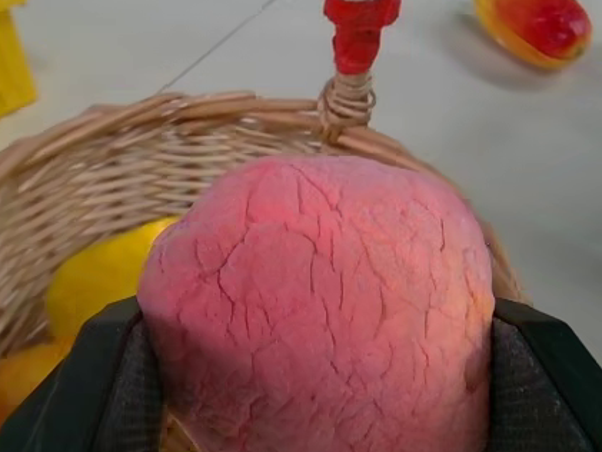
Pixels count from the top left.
depth from camera for point (245, 362)
Give it in m. Round it.
0.08
Does the camera see point (518, 77) from a shorter distance than point (168, 159)? Return a boolean.
False
Which is closest to the camera between point (564, 399) and point (209, 50)?
point (564, 399)
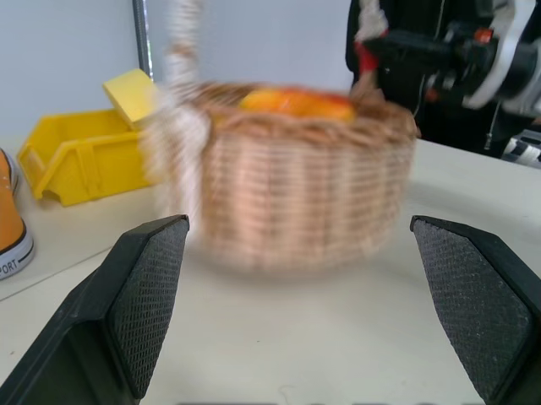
depth from camera for point (86, 144)
Give it in m. Round it.
0.36
Does the camera see point (66, 299) from a shorter distance than point (27, 240)? Return a boolean.
True
Which is closest to the camera between point (90, 255) and point (341, 139)?
point (341, 139)
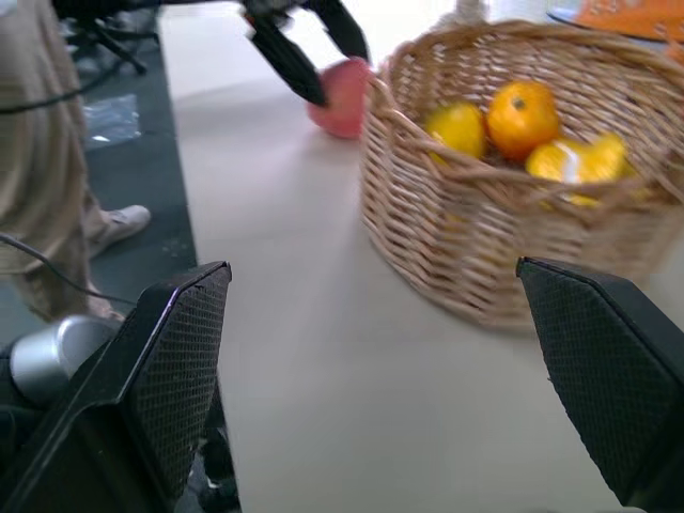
depth from camera for point (300, 324)
Give it in m. Round it.
0.24
Does the camera see point (61, 364) from a shorter distance than point (415, 92)? Return a boolean.
False
Which is closest to the camera between point (368, 210) and point (203, 203)?
point (368, 210)
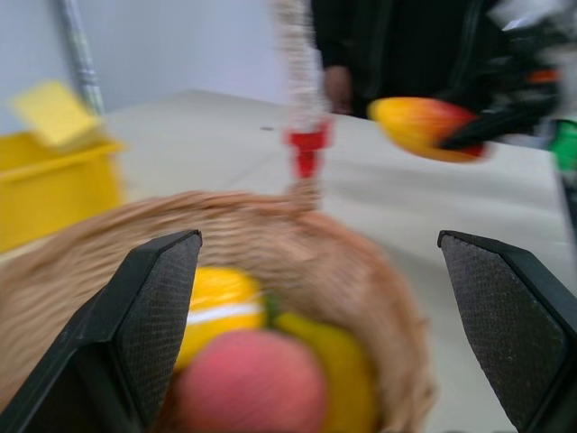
depth from camera for point (527, 89)
Give it in m. Round it.
0.24
Does the camera see point (286, 393) from a shorter distance than point (111, 347)? Return a boolean.
False
Which is closest to the camera between point (57, 143) and point (251, 378)?
point (251, 378)
